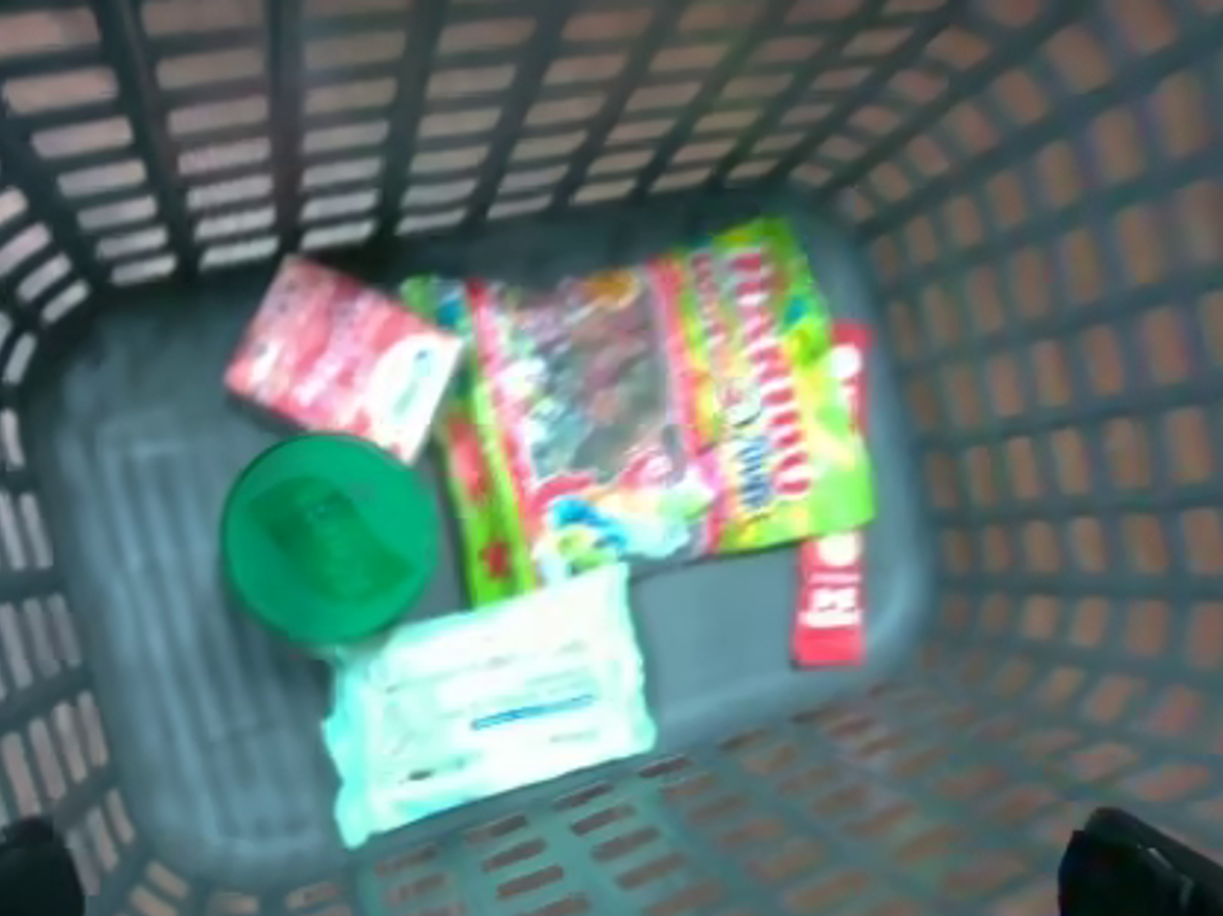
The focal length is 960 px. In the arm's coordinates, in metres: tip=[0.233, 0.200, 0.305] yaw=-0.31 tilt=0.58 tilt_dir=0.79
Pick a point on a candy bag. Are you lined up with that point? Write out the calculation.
Candy bag: at (646, 399)
Spot straight below the gripper: (364, 663)
Offset right in the picture ≈ 0.109 m
Offset up in the picture ≈ 0.104 m
Picture right, in the arm's axes = (cos(yaw), sin(yaw)) = (cos(-0.31), sin(-0.31)) = (0.952, -0.305)
Picture up, in the arm's axes = (-sin(yaw), cos(yaw)) = (0.305, 0.952)
Move = offset right × picture right + offset up × picture up = 0.109 × (0.952, -0.305) + 0.104 × (0.305, 0.952) = (0.135, 0.066) m
New position = tip + move = (0.233, 0.200) + (0.135, 0.066) = (0.368, 0.266) m
Distance to move = √(0.135² + 0.066²) = 0.150 m
Lined up (within 0.02 m)? 0.150 ≥ 0.02, so no
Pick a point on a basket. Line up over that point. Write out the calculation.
Basket: at (1100, 440)
Spot straight below the gripper: (364, 663)
Offset right in the picture ≈ 0.260 m
Offset up in the picture ≈ 0.084 m
Picture right, in the arm's axes = (cos(yaw), sin(yaw)) = (cos(-0.31), sin(-0.31)) = (0.952, -0.305)
Picture up, in the arm's axes = (-sin(yaw), cos(yaw)) = (0.305, 0.952)
Move = offset right × picture right + offset up × picture up = 0.260 × (0.952, -0.305) + 0.084 × (0.305, 0.952) = (0.273, 0.001) m
New position = tip + move = (0.233, 0.200) + (0.273, 0.001) = (0.506, 0.201) m
Distance to move = √(0.273² + 0.001²) = 0.273 m
Already lined up (within 0.02 m)? 0.273 ≥ 0.02, so no
